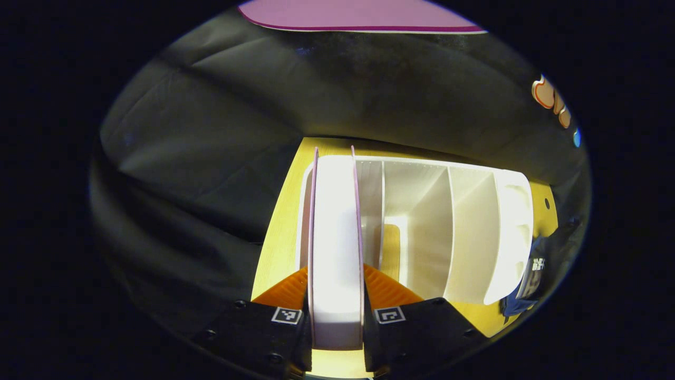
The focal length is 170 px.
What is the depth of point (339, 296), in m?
0.094
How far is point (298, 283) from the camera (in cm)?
10.2
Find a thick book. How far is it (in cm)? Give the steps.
Location: (336, 248)
Opposite edges: (308, 252), (362, 252)
Apparent size = 362 - 308 = 54 px
True size ≈ 3.8 cm
Distance = focal length * true size / apparent size = 170 * 3.8 / 54 = 12.0 cm
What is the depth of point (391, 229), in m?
0.328
